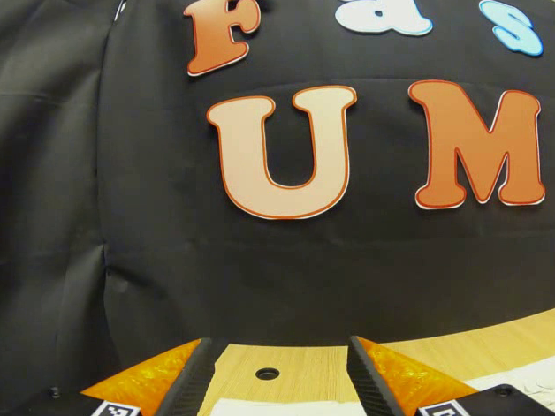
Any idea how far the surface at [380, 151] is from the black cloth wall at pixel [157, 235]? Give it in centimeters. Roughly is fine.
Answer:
52 cm
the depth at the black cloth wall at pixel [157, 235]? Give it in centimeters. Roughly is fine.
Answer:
60 cm
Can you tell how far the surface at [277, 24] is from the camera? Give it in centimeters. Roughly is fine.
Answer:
54 cm
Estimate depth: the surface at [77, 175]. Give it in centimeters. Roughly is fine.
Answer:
55 cm
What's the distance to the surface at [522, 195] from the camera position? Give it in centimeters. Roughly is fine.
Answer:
45 cm
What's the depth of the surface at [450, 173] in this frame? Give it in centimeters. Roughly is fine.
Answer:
49 cm
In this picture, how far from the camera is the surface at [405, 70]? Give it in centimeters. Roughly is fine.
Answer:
49 cm
